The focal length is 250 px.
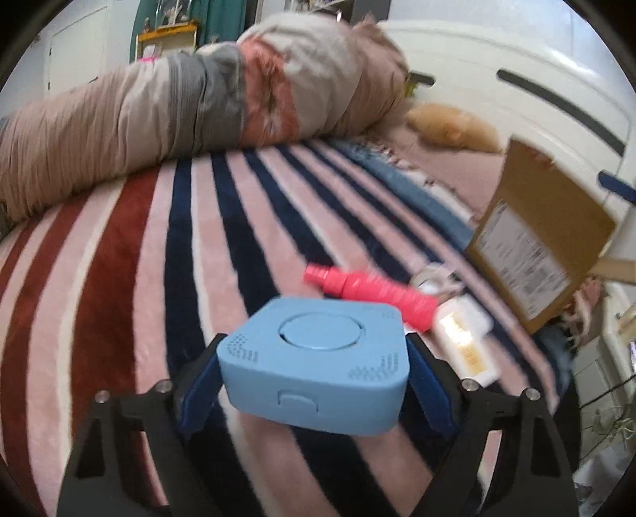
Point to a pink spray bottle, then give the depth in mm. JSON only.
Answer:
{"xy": [374, 292], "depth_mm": 194}

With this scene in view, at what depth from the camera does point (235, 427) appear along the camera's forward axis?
0.124 meters

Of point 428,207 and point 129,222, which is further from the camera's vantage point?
point 428,207

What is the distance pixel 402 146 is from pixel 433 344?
1.749 ft

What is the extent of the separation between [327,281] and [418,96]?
42.87 inches

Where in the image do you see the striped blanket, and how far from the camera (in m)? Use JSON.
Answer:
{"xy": [119, 278], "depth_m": 0.188}

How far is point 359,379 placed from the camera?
84 millimetres

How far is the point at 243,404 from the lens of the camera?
0.096 metres

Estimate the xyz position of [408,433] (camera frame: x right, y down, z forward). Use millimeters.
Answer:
(63, 114, 133)

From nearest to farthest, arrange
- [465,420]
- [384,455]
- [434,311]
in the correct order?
1. [465,420]
2. [384,455]
3. [434,311]

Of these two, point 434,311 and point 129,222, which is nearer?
point 434,311

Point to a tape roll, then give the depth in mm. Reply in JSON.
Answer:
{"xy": [431, 276], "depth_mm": 221}

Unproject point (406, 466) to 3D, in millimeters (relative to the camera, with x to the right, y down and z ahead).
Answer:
(59, 131, 115)

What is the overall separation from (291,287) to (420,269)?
14.5cm

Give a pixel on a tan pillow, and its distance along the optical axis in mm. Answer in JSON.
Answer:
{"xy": [453, 125], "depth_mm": 411}

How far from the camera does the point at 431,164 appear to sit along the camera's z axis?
469 mm

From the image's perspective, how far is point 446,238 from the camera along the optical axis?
313 mm

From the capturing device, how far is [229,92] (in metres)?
0.351

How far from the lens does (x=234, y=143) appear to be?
442 millimetres

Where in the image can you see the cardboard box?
(537, 243)

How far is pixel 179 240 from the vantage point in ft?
0.793

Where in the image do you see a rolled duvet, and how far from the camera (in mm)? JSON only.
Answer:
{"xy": [191, 107], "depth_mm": 323}

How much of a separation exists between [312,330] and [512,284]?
25.8 cm
